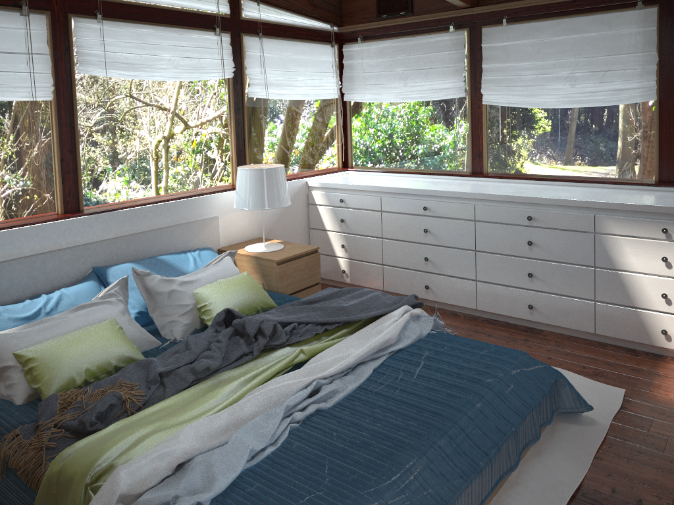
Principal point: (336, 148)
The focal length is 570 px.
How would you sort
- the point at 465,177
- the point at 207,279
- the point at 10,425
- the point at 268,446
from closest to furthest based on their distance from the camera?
the point at 268,446, the point at 10,425, the point at 207,279, the point at 465,177

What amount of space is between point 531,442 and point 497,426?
257mm

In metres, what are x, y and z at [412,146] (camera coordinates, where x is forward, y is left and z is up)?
(5.07, -0.66, 0.01)

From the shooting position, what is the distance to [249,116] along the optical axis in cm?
458

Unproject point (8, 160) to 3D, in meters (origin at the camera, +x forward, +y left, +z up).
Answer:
(3.17, 1.82, -0.06)

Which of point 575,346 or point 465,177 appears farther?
point 465,177

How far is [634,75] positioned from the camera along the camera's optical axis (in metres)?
3.83

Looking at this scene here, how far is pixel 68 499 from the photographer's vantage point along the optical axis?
1.81 metres

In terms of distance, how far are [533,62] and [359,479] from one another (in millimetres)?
3271

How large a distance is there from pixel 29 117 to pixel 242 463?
7.69 feet

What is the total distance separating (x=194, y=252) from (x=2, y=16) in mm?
1789

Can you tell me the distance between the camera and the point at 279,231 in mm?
4659

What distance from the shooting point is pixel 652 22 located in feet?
12.4

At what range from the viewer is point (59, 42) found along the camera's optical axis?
3376mm

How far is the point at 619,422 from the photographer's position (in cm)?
265

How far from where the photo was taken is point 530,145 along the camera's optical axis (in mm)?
4413

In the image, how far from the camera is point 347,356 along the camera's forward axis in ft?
8.67

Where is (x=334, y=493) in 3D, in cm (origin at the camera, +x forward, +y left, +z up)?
(177, 1, -107)

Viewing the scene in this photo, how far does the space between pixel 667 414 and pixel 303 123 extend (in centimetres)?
335

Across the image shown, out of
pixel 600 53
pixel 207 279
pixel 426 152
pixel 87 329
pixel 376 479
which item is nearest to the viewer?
pixel 376 479

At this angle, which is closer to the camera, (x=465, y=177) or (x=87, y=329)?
(x=87, y=329)

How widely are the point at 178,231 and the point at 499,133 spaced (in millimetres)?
2550

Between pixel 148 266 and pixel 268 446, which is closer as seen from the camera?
pixel 268 446
